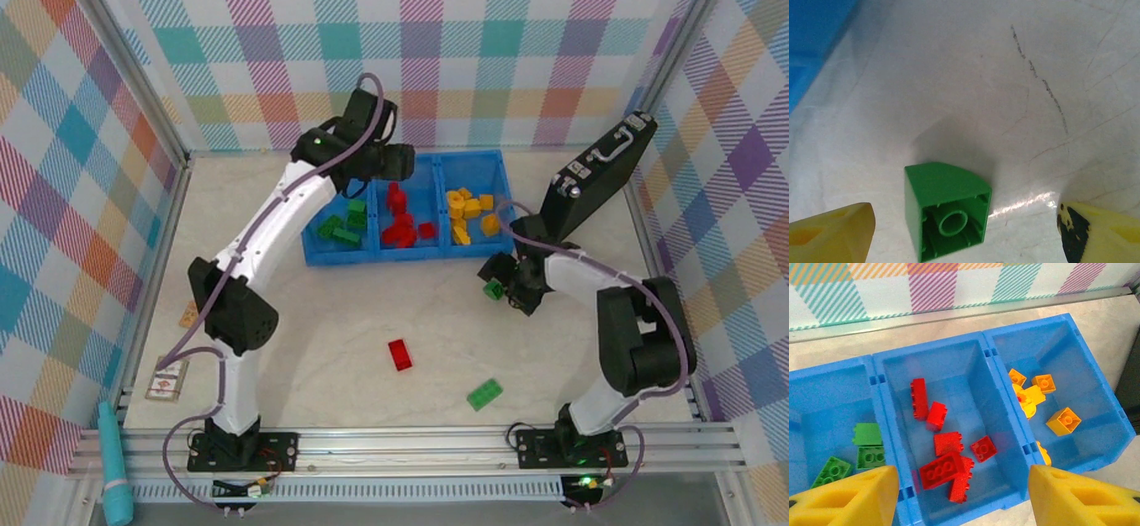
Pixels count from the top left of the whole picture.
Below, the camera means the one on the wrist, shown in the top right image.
### Estimate the distance between the camera and the table at column 954, row 82. (in centimeters) Just the number.
9.2

### Guess how far pixel column 1099, row 184 is from the lens. (in centimeters) Just the number.
8.5

### how far apart the green brick at column 947, row 216 and the table at column 954, row 82
(in centimeters) Just the number.
5.6

### i need the depth for pixel column 868, row 69
(in centimeters) Just the number.
10.4

### quick q: pixel column 1022, row 73 farther from cam than pixel column 832, row 52? Answer yes or no.
No.

### Range to the green brick at column 947, row 216? (in centimeters) Just the number.
8.8

### How far are pixel column 1099, row 184 and pixel column 1054, row 193 from each other? (in centimeters) Just the number.
1.8

